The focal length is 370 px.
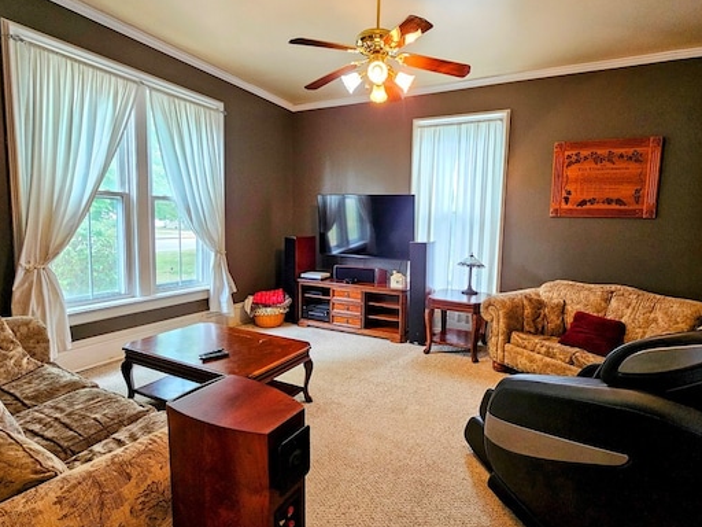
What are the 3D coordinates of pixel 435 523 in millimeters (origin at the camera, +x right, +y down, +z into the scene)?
(379, 1140, 1626)

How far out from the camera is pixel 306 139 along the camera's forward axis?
5.05 metres

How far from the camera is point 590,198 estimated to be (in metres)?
3.35

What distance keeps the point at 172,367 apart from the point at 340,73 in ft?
7.06

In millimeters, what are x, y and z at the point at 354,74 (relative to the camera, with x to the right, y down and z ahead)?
(33, -1267, 2433)

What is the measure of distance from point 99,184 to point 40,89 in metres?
0.71

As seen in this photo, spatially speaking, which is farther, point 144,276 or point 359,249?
point 359,249

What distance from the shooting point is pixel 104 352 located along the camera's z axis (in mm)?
3388

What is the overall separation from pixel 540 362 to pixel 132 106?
3954mm

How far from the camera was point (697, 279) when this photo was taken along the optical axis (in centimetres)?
300

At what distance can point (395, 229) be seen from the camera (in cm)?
421

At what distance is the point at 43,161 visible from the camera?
2.83 meters

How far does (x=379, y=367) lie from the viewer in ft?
10.8

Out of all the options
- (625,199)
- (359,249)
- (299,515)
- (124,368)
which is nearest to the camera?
(299,515)

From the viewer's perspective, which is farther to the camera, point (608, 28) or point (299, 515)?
point (608, 28)

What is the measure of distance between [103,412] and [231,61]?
335 centimetres

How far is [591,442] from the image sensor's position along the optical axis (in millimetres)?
1114

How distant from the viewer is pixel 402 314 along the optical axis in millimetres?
3953

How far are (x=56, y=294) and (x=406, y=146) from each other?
3.54 metres

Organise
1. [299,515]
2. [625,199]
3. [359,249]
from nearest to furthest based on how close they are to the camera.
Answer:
[299,515] < [625,199] < [359,249]

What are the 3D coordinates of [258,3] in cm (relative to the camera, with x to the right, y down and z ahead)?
(-66, -189, 268)

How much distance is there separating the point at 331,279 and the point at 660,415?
3769mm
